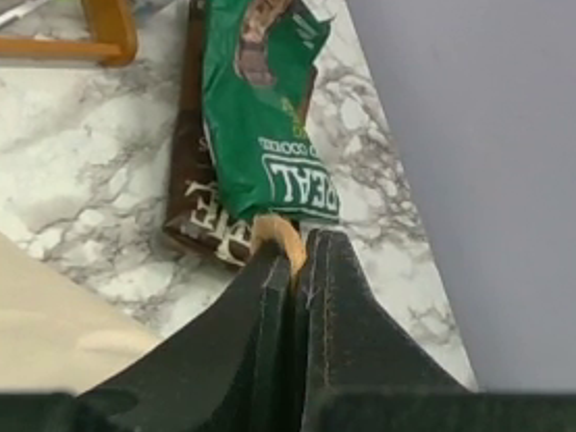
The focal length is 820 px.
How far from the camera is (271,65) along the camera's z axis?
74.9 centimetres

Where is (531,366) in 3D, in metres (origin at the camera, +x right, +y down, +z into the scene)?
(0.286, 0.175, 0.954)

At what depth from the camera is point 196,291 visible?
2.220 feet

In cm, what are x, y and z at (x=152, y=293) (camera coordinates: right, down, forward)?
(-10.3, 5.9, 64.3)

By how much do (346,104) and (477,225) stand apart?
0.217 meters

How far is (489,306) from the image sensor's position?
3.207 ft

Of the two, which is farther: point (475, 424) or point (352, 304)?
point (352, 304)

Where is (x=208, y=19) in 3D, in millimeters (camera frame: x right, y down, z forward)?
(-65, -163, 668)

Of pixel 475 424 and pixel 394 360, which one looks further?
pixel 394 360

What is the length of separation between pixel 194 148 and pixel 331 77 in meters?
0.301

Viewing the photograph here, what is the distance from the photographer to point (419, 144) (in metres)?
1.018

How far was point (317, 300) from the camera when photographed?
4.21 inches

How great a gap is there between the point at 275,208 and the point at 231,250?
5.3 centimetres

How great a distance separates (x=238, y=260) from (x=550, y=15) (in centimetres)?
48.2

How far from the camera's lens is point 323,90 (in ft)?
3.012

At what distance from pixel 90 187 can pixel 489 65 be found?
53.1cm

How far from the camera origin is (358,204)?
0.894 metres

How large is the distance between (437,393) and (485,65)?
97.1cm

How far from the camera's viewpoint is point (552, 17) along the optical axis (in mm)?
902

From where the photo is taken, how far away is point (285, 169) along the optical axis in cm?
69.4
